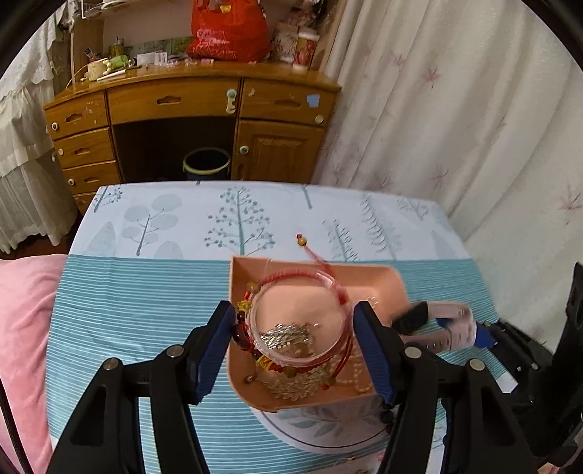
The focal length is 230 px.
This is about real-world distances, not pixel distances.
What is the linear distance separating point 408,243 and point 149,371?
36.3 centimetres

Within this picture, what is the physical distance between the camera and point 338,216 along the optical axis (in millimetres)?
338

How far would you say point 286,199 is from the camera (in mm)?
337

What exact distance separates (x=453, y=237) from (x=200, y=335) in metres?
0.470

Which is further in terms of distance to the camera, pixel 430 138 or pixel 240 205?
pixel 430 138

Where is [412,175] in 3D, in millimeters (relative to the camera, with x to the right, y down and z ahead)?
(316, -163, 542)

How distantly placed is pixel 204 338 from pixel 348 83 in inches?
34.08

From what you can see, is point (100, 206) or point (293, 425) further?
point (100, 206)

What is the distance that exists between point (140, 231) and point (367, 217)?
0.323m

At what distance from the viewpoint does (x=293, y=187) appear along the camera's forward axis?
1.174 ft

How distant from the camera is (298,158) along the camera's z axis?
3.008ft

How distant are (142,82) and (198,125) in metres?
0.511

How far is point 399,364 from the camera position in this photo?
0.210 feet

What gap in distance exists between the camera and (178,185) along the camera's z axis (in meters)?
0.313

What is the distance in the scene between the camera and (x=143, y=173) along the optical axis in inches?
39.26

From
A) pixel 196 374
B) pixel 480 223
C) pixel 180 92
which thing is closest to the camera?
pixel 196 374

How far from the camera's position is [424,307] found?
0.151 m

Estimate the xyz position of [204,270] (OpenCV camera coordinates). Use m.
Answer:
(-0.094, 0.035, 0.239)

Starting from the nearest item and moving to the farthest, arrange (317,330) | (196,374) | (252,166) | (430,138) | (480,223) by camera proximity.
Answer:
(196,374)
(317,330)
(480,223)
(430,138)
(252,166)

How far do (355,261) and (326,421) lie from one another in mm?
192

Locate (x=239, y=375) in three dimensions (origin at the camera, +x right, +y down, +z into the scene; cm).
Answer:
(-4.1, 10.9, 15.9)

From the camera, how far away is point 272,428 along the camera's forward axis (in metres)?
0.152

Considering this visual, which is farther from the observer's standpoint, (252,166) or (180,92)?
(252,166)
